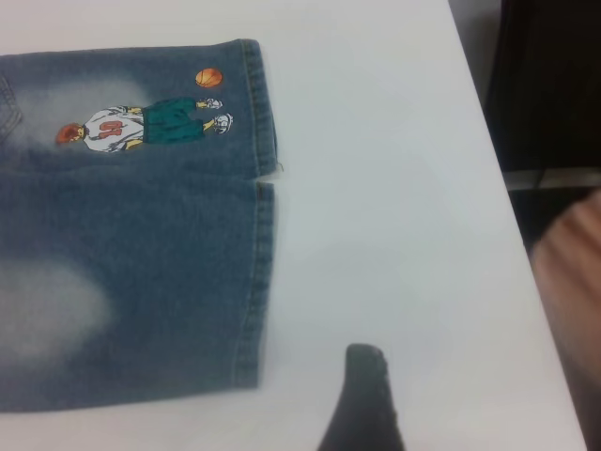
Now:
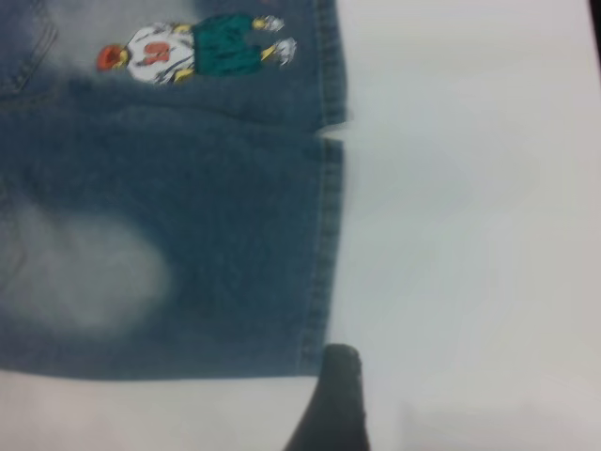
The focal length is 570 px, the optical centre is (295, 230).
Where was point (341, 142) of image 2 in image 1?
[272, 184]
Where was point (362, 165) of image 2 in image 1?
[291, 204]
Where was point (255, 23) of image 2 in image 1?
[198, 104]
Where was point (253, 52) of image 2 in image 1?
[196, 124]
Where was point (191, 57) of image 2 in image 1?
[141, 131]
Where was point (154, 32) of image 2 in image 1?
[109, 114]
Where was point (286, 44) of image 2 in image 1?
[225, 118]
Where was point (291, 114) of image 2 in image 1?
[228, 168]
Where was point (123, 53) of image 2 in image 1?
[80, 130]
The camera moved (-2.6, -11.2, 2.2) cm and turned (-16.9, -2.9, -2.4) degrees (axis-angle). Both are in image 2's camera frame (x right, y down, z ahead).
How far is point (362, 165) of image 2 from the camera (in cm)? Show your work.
Match in image 1: (291, 204)
Lens distortion: small
With the camera's turn undone = (291, 204) rotated by (16.9, 2.9, 2.4) degrees = (326, 28)
Parallax in y = 28 - 165 = -137 px
Pixels from centre = 28 - 230 = -202 px
Depth = (focal length · move down - pixels from centre · move ahead) / parallax = (570 · (-11.2) - (-202) · 2.2) / (-137) = (-6384 - (-444.4)) / (-137) = -5939.6 / (-137) = 43.4 cm
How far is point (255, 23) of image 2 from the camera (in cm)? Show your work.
Match in image 1: (198, 104)
Lens distortion: small
With the camera's turn undone = (198, 104) rotated by (16.9, 2.9, 2.4) degrees = (228, -93)
Parallax in y = -93 - 23 = -116 px
Pixels from centre = -93 - 230 = -323 px
Depth = (focal length · move down - pixels from centre · move ahead) / parallax = (570 · (-11.2) - (-323) · 2.2) / (-116) = (-6384 - (-710.6)) / (-116) = -5673.4 / (-116) = 48.9 cm
